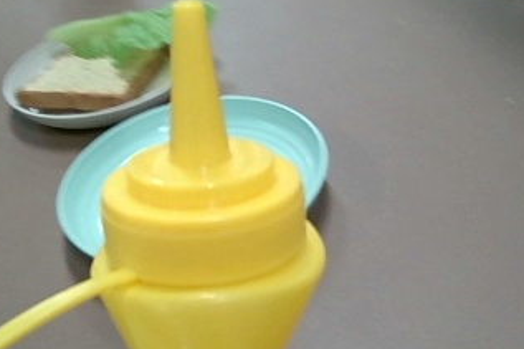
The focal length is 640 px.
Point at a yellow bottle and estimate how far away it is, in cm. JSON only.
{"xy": [205, 210], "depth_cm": 10.6}
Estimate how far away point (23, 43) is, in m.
0.744
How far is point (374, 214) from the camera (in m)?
0.443
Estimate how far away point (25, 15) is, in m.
0.810
